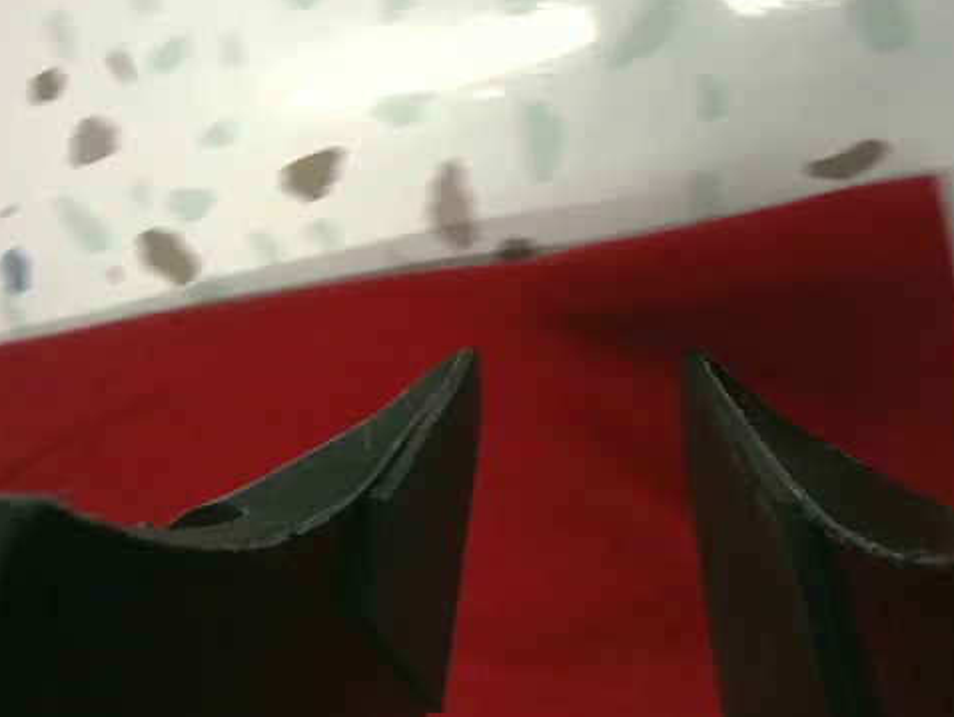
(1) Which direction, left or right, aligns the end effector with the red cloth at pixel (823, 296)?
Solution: The red cloth at pixel (823, 296)? right.
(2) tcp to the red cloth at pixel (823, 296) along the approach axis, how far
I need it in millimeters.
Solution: 13 mm along the approach axis.
